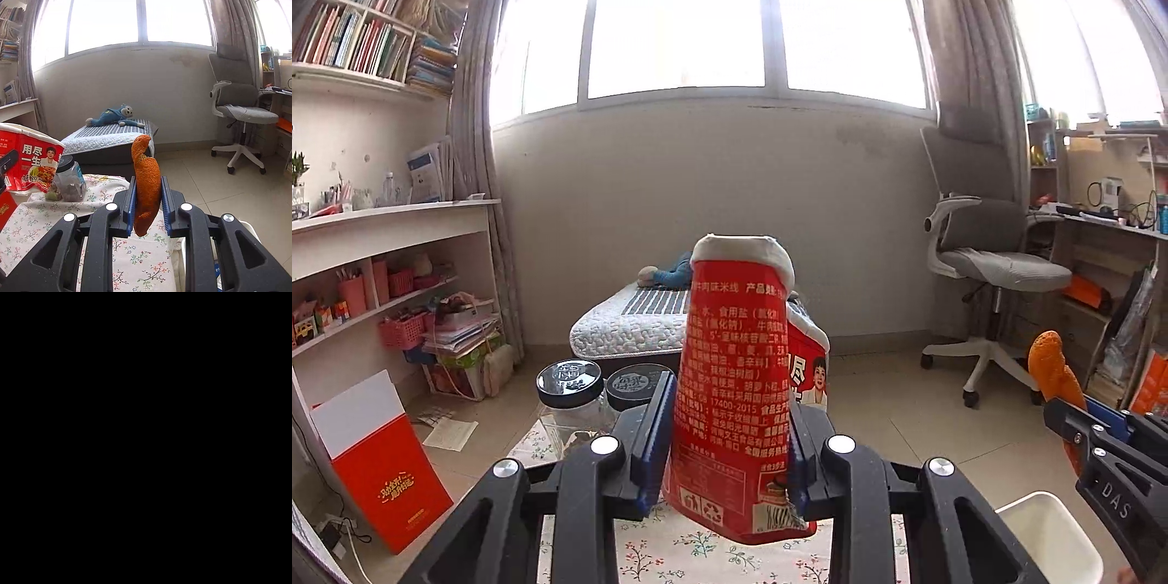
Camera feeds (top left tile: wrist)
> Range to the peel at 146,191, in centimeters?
Approximately 10.2 centimeters
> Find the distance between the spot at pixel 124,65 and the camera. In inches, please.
Approximately 42.6 inches
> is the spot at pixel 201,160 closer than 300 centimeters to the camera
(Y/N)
Y
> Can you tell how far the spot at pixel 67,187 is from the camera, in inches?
Approximately 16.5 inches
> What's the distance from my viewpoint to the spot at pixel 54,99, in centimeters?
Approximately 113.9 centimeters
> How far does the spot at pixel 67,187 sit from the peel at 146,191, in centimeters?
Approximately 43.3 centimeters
